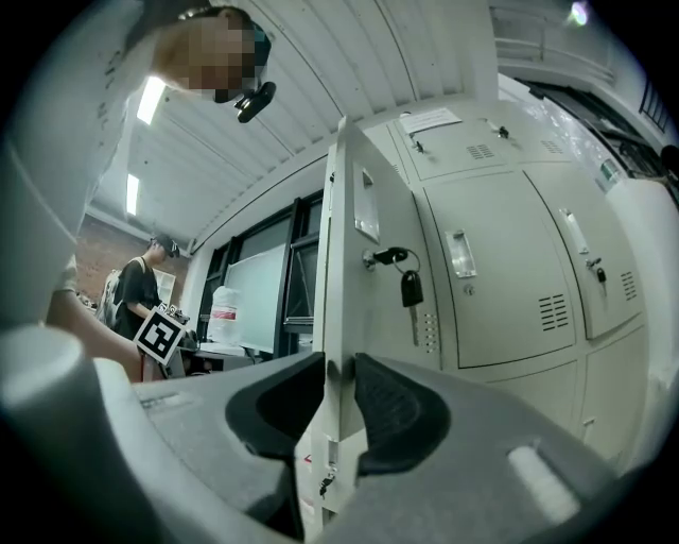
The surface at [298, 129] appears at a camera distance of 1.37 metres.
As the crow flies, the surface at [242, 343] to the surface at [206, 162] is 2.47 metres.
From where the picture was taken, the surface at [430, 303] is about 0.26 metres away.
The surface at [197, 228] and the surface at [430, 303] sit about 4.38 metres from each other.
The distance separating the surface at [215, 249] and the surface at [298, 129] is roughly 3.22 metres.
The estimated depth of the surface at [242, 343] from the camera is 1.79 metres.
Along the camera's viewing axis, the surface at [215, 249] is 3.17 metres out.
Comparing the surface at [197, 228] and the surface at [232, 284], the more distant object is the surface at [197, 228].
